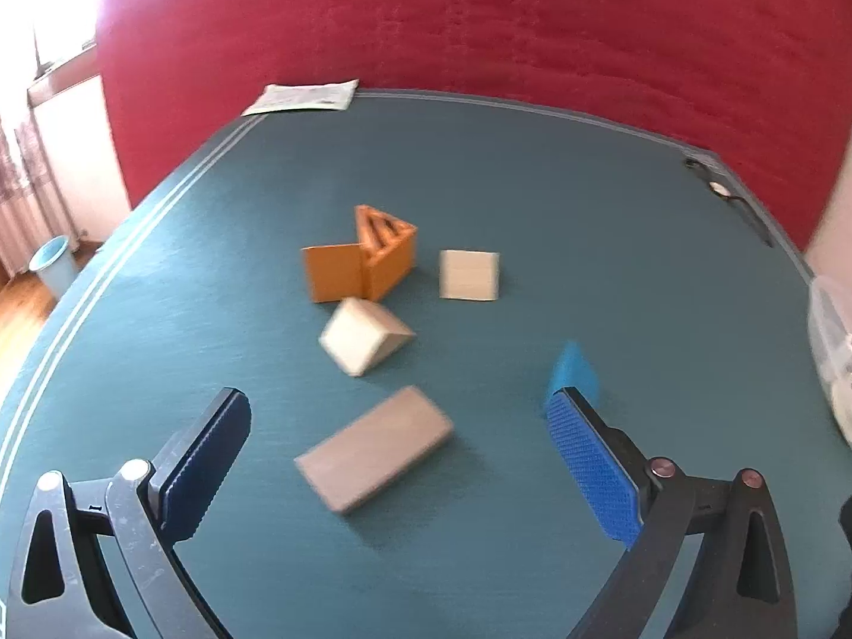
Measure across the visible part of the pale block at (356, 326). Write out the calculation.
True span ≈ 3.4 cm
Edges: (339, 306), (384, 358)
Apparent span = √((384 - 339)² + (358 - 306)²) = 69 px
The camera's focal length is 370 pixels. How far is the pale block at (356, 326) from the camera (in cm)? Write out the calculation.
Distance from the camera = focal length × true span / apparent span = 370 × 3.4 / 69 = 18.2 cm
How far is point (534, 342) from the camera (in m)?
0.19
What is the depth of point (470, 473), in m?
0.14
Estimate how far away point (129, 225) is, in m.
0.26
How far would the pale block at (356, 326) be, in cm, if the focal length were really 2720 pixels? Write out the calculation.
Distance from the camera = focal length × true span / apparent span = 2720 × 3.4 / 69 = 134.0 cm
